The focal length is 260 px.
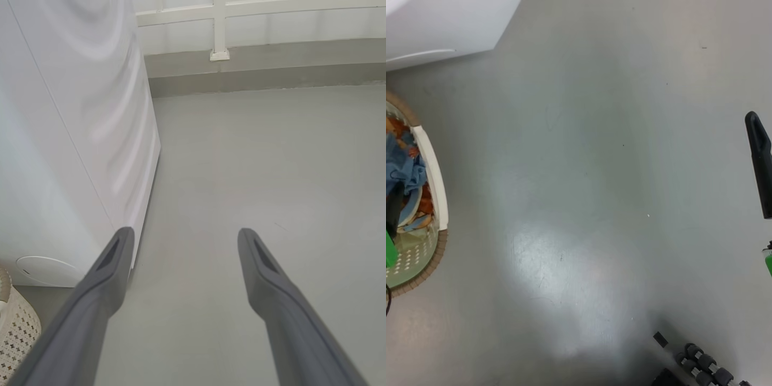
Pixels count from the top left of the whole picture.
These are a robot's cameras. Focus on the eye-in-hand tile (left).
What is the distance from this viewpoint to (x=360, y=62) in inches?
35.87

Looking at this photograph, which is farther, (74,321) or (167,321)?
(167,321)

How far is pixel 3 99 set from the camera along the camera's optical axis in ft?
0.658

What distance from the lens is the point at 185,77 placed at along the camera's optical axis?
38.18 inches

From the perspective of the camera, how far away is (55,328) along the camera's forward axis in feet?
0.199

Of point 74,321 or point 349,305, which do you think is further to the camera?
point 349,305

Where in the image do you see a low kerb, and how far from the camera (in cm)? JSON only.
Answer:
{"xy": [317, 70], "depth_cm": 92.2}

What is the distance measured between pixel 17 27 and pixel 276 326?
0.273 metres

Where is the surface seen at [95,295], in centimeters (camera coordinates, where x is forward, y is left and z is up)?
(7.1, 2.8, -2.9)

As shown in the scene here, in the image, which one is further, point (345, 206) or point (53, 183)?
point (345, 206)

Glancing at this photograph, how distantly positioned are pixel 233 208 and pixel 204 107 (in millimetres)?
468

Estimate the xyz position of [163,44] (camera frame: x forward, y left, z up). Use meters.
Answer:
(1.091, 0.122, 0.594)

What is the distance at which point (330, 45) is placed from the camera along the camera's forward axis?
3.439ft

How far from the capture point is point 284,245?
1.673 ft

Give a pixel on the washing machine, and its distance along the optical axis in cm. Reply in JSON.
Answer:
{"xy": [23, 134], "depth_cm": 22.2}

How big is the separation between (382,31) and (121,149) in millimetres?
1200

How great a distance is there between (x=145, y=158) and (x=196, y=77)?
0.512 metres

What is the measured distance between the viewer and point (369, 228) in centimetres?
52.3

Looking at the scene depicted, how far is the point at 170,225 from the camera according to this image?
56.6 cm
